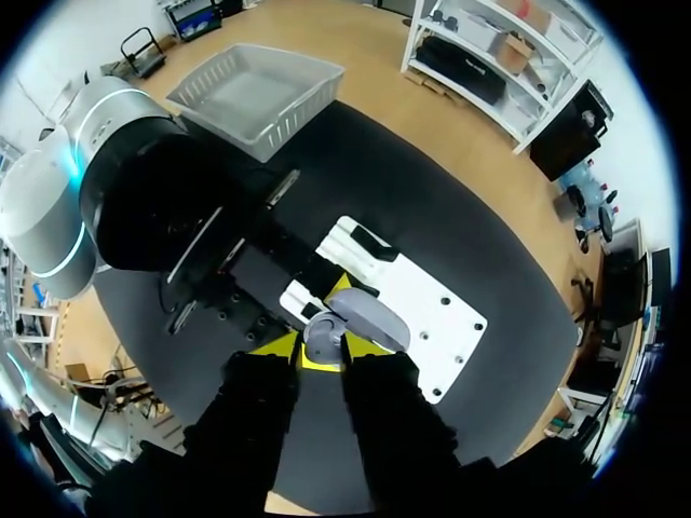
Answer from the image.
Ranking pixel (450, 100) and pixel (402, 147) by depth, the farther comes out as pixel (450, 100).
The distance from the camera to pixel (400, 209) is 34.3 cm.
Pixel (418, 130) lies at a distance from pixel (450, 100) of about 57.2 cm.
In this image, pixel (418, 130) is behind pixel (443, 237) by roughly 94.7 cm.
